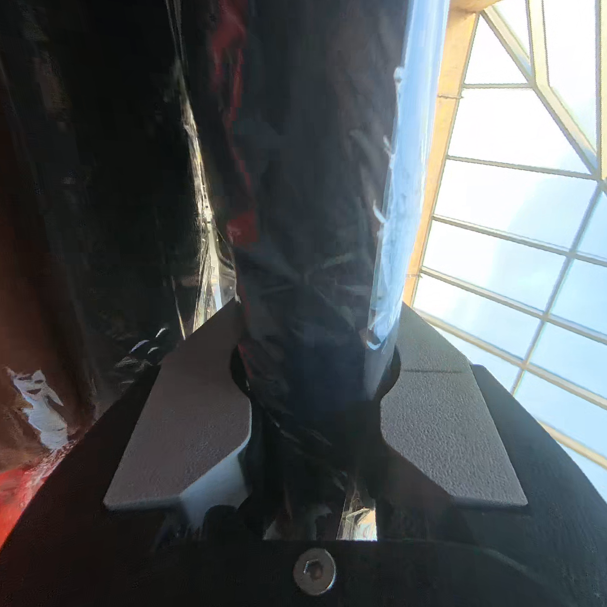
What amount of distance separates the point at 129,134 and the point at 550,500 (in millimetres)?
157

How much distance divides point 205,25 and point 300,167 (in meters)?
0.025

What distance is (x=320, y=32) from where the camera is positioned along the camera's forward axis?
0.184 feet

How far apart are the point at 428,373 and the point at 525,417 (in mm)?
22

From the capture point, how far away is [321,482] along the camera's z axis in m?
0.097

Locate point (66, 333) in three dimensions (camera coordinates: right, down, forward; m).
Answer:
(-0.095, 0.013, 0.150)

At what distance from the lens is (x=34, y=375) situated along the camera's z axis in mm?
144

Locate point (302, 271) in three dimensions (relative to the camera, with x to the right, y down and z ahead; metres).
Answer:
(0.000, -0.006, 0.073)

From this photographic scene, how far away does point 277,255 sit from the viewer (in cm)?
7.2

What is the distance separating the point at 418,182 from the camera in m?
0.071

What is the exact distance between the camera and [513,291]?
4.848m

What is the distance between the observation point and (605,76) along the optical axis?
3357 millimetres

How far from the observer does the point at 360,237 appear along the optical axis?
69mm

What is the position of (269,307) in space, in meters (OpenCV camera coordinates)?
(-0.007, 0.001, 0.078)

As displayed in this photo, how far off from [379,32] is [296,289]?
0.044 m

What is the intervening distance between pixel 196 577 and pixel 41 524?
31 mm

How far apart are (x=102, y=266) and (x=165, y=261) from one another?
2.4 cm

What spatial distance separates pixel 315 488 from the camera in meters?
0.098
